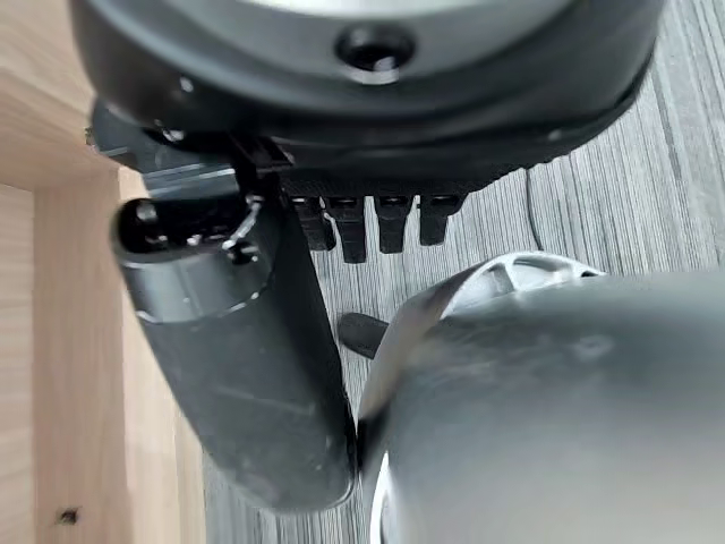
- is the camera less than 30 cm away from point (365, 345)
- no
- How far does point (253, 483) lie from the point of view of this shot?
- about 8.1 cm
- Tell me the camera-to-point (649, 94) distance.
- about 51.0 cm
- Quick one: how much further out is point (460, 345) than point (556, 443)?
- about 3.5 cm
